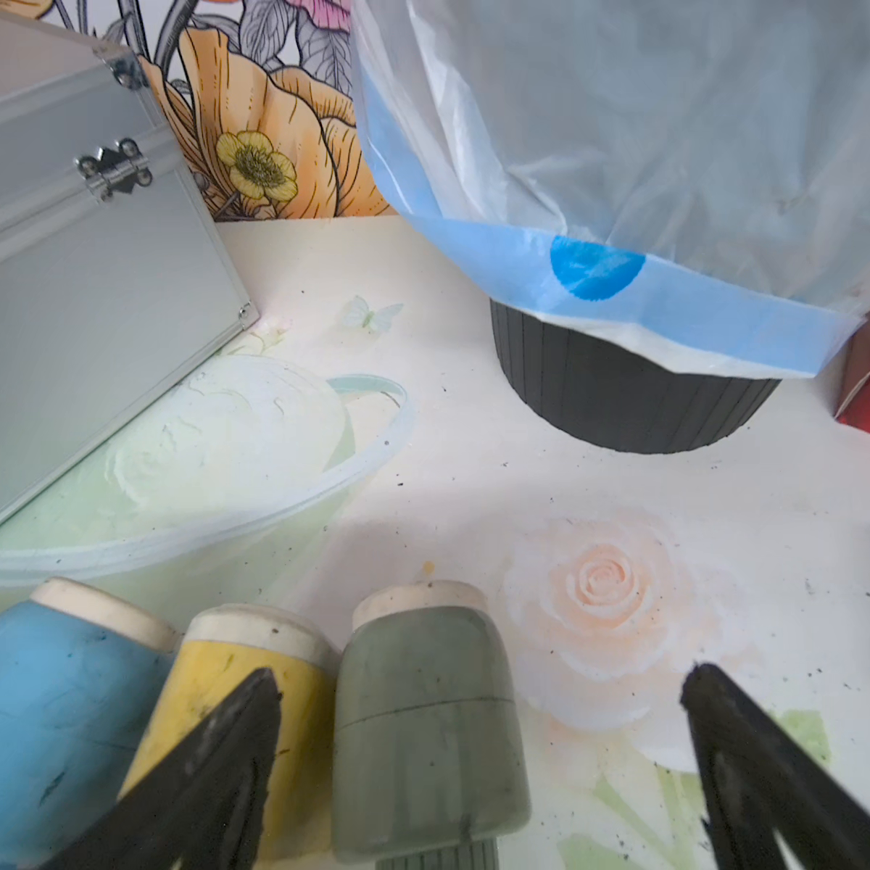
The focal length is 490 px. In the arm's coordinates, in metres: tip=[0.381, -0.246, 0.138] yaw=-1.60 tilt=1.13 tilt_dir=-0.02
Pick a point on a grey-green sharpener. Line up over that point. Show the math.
Grey-green sharpener: at (426, 715)
Spot straight below the gripper: (496, 737)
Gap right in the image ≈ -0.019 m
Gap up in the image ≈ 0.004 m
Image right, in the arm's axes = (cos(yaw), sin(yaw)) = (cos(-1.60), sin(-1.60)) = (-0.029, -1.000)
Image up, in the arm's axes = (-sin(yaw), cos(yaw)) = (1.000, -0.029)
Move = gap right · image right + gap up · image up = -0.019 · (-0.029, -1.000) + 0.004 · (1.000, -0.029) = (0.005, 0.019) m
New position = tip + move = (0.381, -0.246) + (0.005, 0.019) = (0.386, -0.227) m
Distance to move = √(0.005² + 0.019²) = 0.01965 m
Already lined up (within 0.02 m)? 0.01965 < 0.02, so yes
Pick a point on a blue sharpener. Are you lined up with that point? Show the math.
Blue sharpener: at (20, 723)
Spot straight below the gripper: (496, 737)
Gap right in the image ≈ -0.137 m
Gap up in the image ≈ 0.004 m
Image right, in the arm's axes = (cos(yaw), sin(yaw)) = (cos(-1.60), sin(-1.60)) = (-0.029, -1.000)
Image up, in the arm's axes = (-sin(yaw), cos(yaw)) = (1.000, -0.029)
Move = gap right · image right + gap up · image up = -0.137 · (-0.029, -1.000) + 0.004 · (1.000, -0.029) = (0.008, 0.137) m
New position = tip + move = (0.381, -0.246) + (0.008, 0.137) = (0.389, -0.109) m
Distance to move = √(0.008² + 0.137²) = 0.137 m
Lined up (within 0.02 m)? 0.137 ≥ 0.02, so no
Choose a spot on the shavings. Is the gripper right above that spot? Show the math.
Shavings: at (810, 585)
Spot straight below the gripper: (496, 737)
Gap right in the image ≈ 0.153 m
Gap up in the image ≈ 0.067 m
Image right, in the arm's axes = (cos(yaw), sin(yaw)) = (cos(-1.60), sin(-1.60)) = (-0.029, -1.000)
Image up, in the arm's axes = (-sin(yaw), cos(yaw)) = (1.000, -0.029)
Move = gap right · image right + gap up · image up = 0.153 · (-0.029, -1.000) + 0.067 · (1.000, -0.029) = (0.063, -0.155) m
New position = tip + move = (0.381, -0.246) + (0.063, -0.155) = (0.444, -0.401) m
Distance to move = √(0.063² + (-0.155)²) = 0.167 m
Lined up (within 0.02 m)? 0.167 ≥ 0.02, so no
